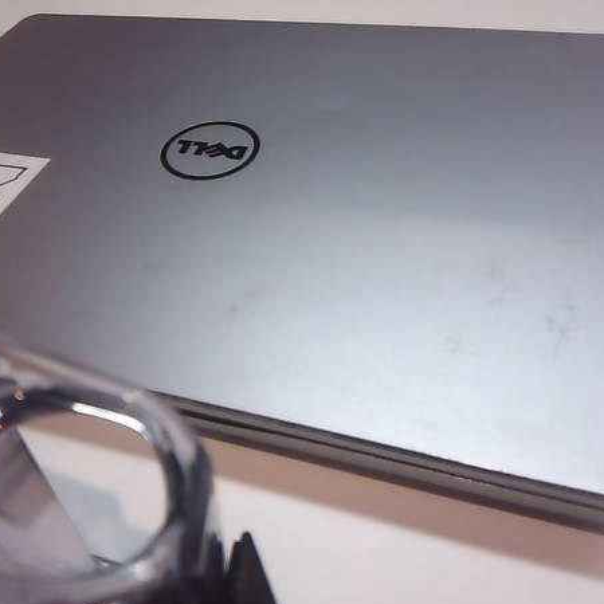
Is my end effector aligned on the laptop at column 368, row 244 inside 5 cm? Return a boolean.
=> True
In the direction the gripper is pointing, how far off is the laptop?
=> 12.2 cm.
